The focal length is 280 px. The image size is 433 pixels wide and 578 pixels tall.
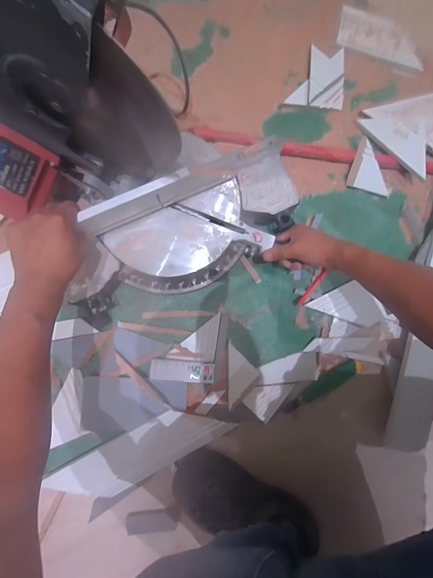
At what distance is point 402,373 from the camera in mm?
569

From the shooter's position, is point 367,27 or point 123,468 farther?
point 367,27

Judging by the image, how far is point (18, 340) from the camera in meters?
0.30

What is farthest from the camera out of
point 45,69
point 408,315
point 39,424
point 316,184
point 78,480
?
point 316,184

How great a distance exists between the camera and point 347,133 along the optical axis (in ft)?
2.02

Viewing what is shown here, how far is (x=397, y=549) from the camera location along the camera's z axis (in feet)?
1.19

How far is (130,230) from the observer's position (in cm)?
49.1

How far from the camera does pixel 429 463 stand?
61.3 centimetres

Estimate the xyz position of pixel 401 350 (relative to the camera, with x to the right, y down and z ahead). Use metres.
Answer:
(0.388, 0.129, 0.581)

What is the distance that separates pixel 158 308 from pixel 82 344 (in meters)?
0.16

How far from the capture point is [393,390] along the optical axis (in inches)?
22.64

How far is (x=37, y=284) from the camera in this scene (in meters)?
0.34

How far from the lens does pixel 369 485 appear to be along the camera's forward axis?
22.84 inches

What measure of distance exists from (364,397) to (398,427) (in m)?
0.09

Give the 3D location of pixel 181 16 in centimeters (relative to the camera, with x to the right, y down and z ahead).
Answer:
(-7.3, -55.7, 58.0)

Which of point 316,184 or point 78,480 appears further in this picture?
point 316,184

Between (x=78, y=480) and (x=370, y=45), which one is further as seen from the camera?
(x=370, y=45)

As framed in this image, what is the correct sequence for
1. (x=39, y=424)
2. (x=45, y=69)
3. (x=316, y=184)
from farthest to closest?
(x=316, y=184) → (x=39, y=424) → (x=45, y=69)

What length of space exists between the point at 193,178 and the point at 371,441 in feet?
2.08

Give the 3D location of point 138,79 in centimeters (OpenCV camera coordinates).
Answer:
(-6.1, -16.4, 22.1)

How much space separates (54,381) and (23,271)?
287 millimetres

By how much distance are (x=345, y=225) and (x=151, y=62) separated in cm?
52.1

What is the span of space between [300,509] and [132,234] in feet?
1.98
